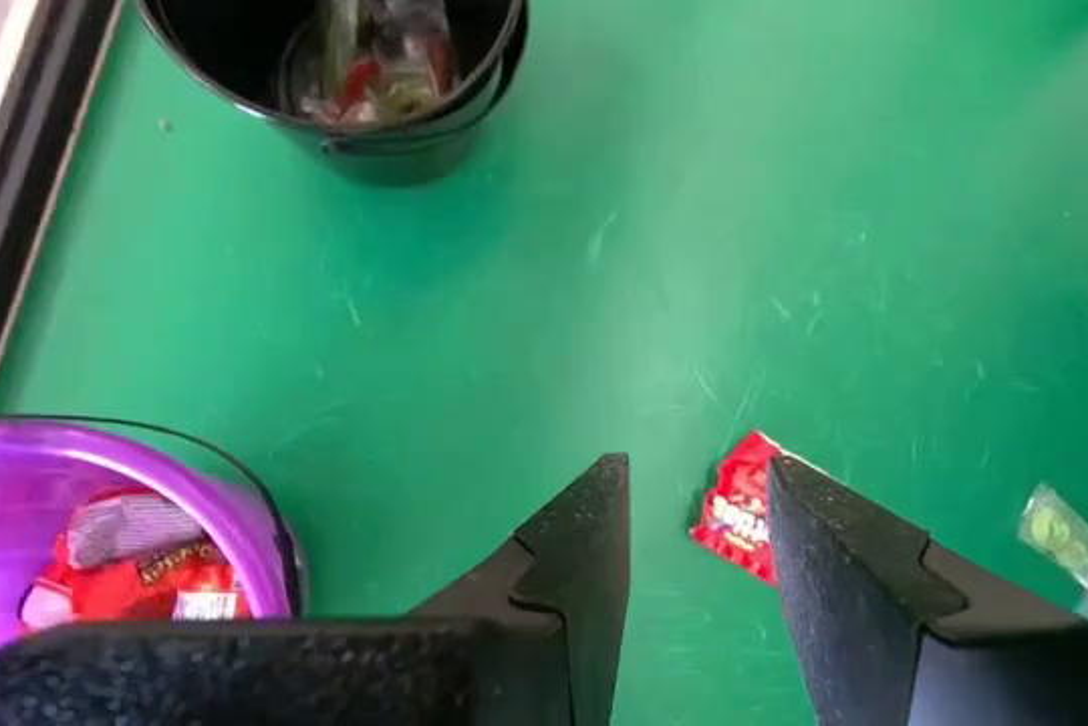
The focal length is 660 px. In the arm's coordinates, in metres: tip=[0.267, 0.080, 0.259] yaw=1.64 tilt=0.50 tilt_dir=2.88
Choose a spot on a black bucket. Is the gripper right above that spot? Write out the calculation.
Black bucket: at (230, 39)
Where the gripper would land: (582, 458)
Gap right in the picture ≈ -0.170 m
Gap up in the picture ≈ 0.195 m
Picture right, in the arm's axes = (cos(yaw), sin(yaw)) = (cos(1.64), sin(1.64)) = (-0.069, 0.998)
Picture up, in the arm's axes = (-sin(yaw), cos(yaw)) = (-0.998, -0.069)
Move = gap right * picture right + gap up * picture up = -0.170 * (-0.069, 0.998) + 0.195 * (-0.998, -0.069) = (-0.183, -0.183) m
Goal = tip + move = (0.267, 0.080) + (-0.183, -0.183) = (0.084, -0.103) m
Distance to move = sqrt((-0.183)^2 + (-0.183)^2) = 0.259 m
Lined up (within 0.02 m)? 0.259 >= 0.02, so no
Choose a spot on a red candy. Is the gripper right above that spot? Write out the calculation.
Red candy: at (732, 531)
Where the gripper would land: (582, 458)
Gap right in the picture ≈ 0.086 m
Gap up in the picture ≈ -0.042 m
Picture right, in the arm's axes = (cos(yaw), sin(yaw)) = (cos(1.64), sin(1.64)) = (-0.069, 0.998)
Picture up, in the arm's axes = (-sin(yaw), cos(yaw)) = (-0.998, -0.069)
Move = gap right * picture right + gap up * picture up = 0.086 * (-0.069, 0.998) + (-0.042) * (-0.998, -0.069) = (0.036, 0.089) m
Goal = tip + move = (0.267, 0.080) + (0.036, 0.089) = (0.303, 0.169) m
Distance to move = sqrt(0.036^2 + 0.089^2) = 0.096 m
Lined up (within 0.02 m)? 0.096 >= 0.02, so no
